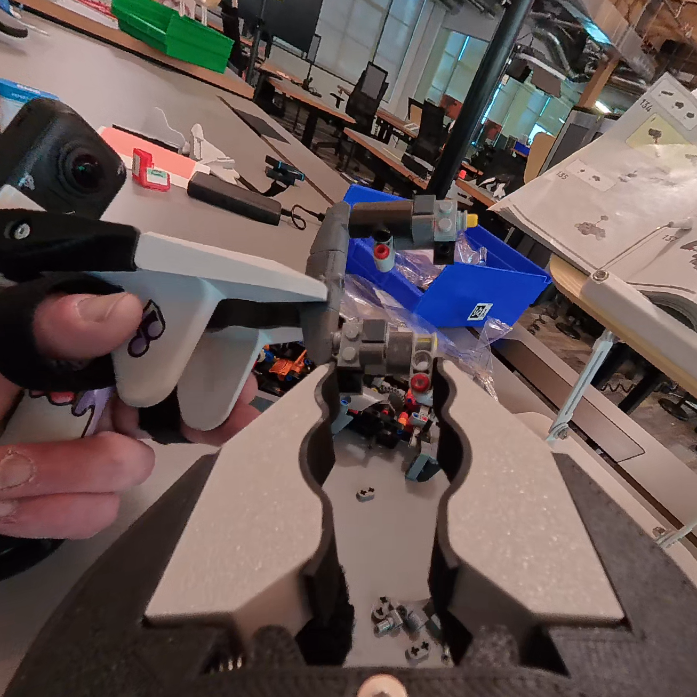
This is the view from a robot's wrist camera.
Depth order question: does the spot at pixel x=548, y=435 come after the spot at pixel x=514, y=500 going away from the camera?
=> yes
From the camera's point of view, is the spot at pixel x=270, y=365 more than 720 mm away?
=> no
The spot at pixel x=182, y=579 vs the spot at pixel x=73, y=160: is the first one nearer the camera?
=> yes
